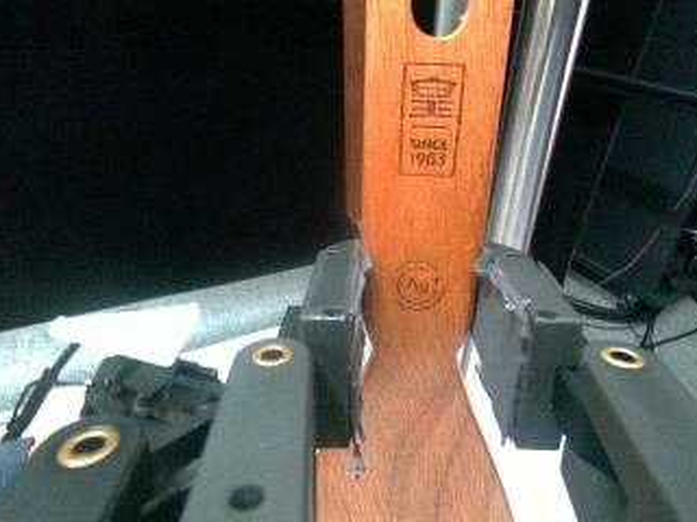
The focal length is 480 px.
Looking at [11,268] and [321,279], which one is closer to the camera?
[321,279]

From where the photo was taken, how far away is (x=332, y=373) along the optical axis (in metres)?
0.08

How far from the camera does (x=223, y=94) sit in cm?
116.1

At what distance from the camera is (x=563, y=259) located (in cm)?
142.5

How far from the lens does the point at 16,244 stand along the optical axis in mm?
1133

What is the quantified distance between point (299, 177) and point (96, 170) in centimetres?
51.2

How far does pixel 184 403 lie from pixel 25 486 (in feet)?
1.08

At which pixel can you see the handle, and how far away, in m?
(423,251), 0.094 m

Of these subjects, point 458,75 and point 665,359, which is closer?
point 458,75

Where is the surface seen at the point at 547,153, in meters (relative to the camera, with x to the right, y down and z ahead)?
(0.064, -0.035, 0.148)

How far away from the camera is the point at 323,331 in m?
0.07

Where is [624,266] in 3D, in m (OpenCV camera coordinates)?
(0.903, 0.018, 1.502)

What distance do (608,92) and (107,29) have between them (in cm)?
112.9

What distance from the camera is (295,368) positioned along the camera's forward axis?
0.07m

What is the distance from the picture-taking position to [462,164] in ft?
0.29

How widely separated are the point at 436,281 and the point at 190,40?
1155 millimetres

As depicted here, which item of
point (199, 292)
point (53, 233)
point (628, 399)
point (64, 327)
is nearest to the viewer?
point (628, 399)

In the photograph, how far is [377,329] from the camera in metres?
0.10
